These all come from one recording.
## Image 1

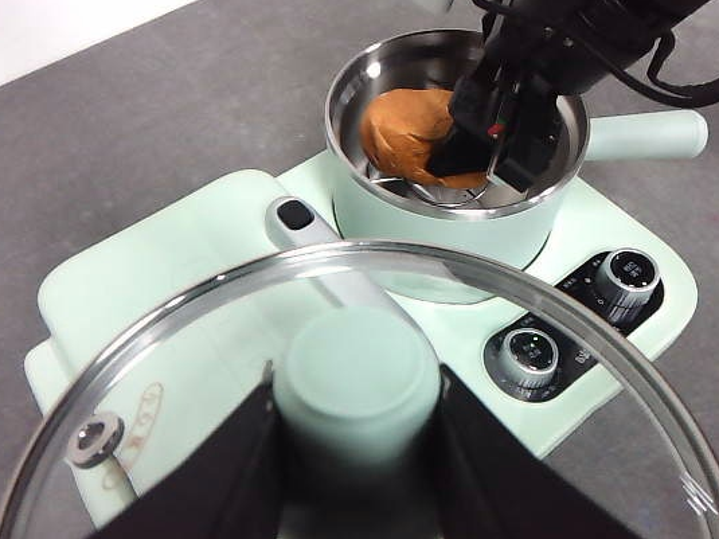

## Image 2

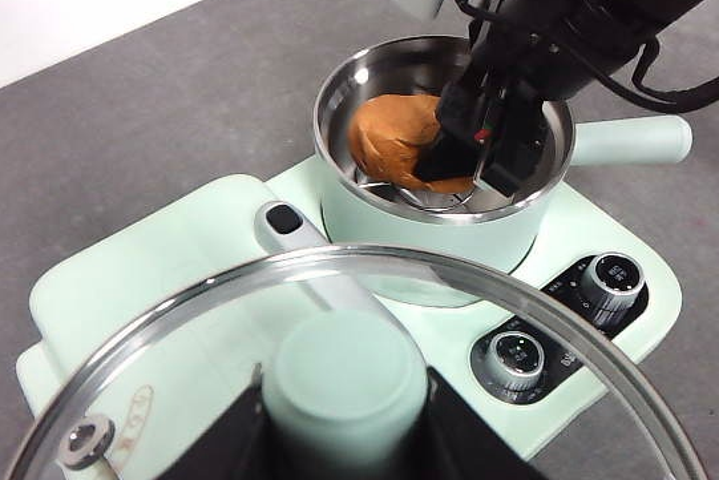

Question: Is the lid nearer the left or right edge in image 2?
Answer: Left

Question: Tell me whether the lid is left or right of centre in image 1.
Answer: Left

